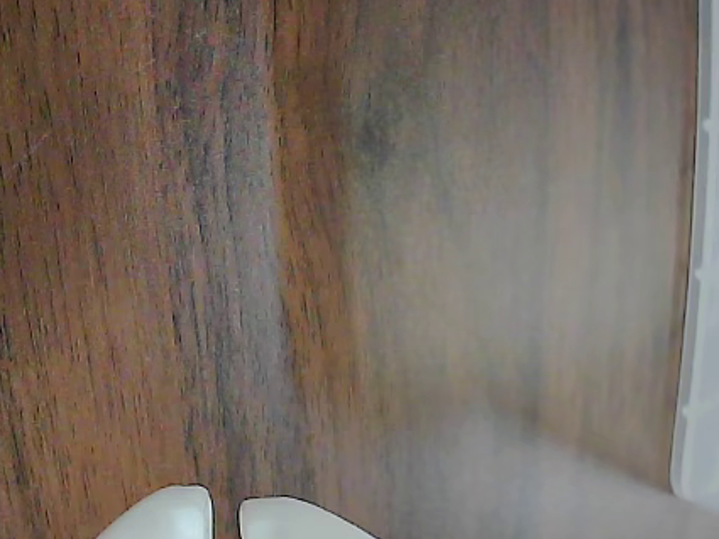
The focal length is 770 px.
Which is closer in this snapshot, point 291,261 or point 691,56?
point 291,261

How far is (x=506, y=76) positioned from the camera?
0.150 meters

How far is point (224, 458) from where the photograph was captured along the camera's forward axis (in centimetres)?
13.1

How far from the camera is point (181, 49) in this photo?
0.334ft

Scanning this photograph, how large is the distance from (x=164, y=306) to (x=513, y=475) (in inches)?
4.76

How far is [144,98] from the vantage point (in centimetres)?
10.1

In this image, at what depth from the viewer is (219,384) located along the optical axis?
125 millimetres

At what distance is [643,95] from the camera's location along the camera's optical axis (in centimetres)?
19.0

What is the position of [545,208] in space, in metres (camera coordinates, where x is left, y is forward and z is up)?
(-0.043, 0.173, 0.014)

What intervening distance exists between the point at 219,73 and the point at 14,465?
65 millimetres

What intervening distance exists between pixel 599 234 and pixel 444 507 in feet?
0.262

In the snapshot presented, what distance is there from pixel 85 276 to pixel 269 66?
4.1 cm

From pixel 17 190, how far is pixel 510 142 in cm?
10.1

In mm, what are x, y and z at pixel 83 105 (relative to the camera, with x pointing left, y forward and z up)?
(36, 95, 22)

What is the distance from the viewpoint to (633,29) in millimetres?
178

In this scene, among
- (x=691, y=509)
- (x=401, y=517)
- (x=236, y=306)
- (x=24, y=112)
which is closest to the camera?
(x=24, y=112)

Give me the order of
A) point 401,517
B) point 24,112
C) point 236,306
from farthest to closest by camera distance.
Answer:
point 401,517 → point 236,306 → point 24,112

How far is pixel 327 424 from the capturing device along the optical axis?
14.6 centimetres

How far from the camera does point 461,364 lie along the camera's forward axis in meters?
0.167

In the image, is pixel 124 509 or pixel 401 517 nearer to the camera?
pixel 124 509

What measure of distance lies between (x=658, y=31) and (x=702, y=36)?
2.9 centimetres

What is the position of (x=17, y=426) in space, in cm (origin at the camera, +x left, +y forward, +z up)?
(4.9, 10.2, -2.3)

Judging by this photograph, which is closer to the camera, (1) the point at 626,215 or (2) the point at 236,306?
(2) the point at 236,306
